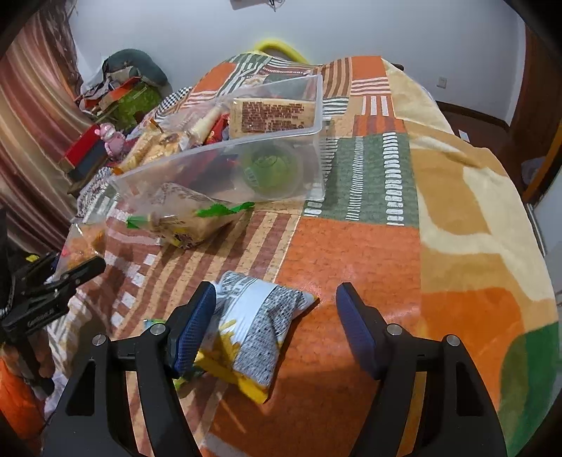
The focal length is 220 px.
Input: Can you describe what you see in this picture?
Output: Your black gripper is near a shiny snack packet on a colourful bed, with another packet and a clear plastic bin full of packaged items behind it, and another black gripper at the left edge.
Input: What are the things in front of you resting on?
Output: A bed with a patterned cover
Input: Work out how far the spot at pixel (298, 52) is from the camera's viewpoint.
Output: 107.9 centimetres
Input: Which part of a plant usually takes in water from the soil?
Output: The roots
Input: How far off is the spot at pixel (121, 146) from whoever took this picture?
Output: 85.5 centimetres
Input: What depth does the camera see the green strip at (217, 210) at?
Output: 15.3 centimetres
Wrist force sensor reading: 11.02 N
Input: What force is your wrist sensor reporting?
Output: Your wrist sensor is reporting 11.02 N.
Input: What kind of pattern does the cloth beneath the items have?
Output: It has a multicoloured patchwork-style pattern with stripes and blocks of orange, green and tan.
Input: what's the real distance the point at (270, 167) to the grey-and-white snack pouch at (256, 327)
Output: 11.9 centimetres
